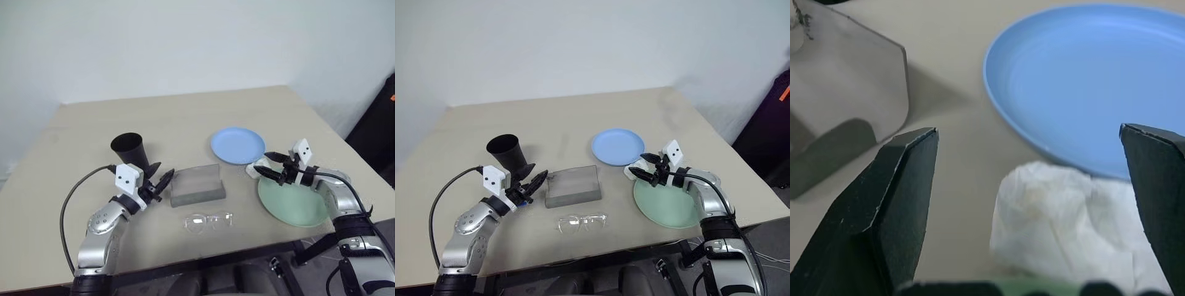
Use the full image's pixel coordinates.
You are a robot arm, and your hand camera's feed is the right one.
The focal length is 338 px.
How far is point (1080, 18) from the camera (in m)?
0.286
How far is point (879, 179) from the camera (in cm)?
6.9
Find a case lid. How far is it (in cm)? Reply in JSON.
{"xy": [849, 69], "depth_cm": 26.2}
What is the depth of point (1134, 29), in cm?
28.4
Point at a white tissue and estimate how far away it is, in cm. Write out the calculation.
Position in the image: (1062, 226)
Edges: (1076, 282), (1097, 179)
Apparent span = √((1097 - 1076)² + (282 - 179)²) = 105 px
True span ≈ 4.4 cm
Distance from the camera = focal length × true span / apparent span = 338 × 4.4 / 105 = 14.2 cm
